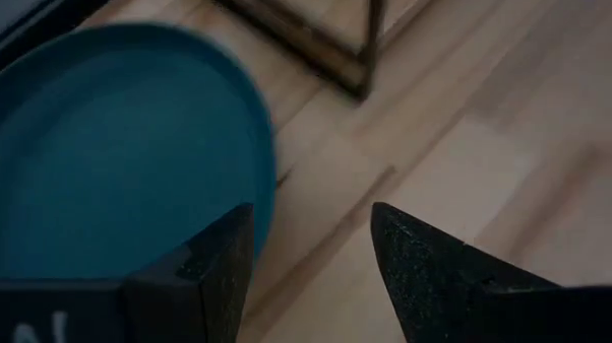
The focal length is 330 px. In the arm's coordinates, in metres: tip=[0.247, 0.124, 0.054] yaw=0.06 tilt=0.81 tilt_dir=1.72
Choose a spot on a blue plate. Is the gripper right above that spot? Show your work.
Blue plate: at (118, 148)
Spot straight below the gripper: (322, 253)
Offset right in the picture ≈ -0.112 m
Offset up in the picture ≈ 0.059 m
Picture right, in the arm's axes = (cos(yaw), sin(yaw)) = (cos(0.06), sin(0.06)) = (0.998, 0.060)
Picture up, in the arm's axes = (-sin(yaw), cos(yaw)) = (-0.060, 0.998)
Move = offset right · picture right + offset up · picture up = -0.112 · (0.998, 0.060) + 0.059 · (-0.060, 0.998) = (-0.115, 0.052) m
New position = tip + move = (0.247, 0.124) + (-0.115, 0.052) = (0.132, 0.176) m
Distance to move = √((-0.115)² + 0.052²) = 0.126 m
Lined up (within 0.02 m)? 0.126 ≥ 0.02, so no
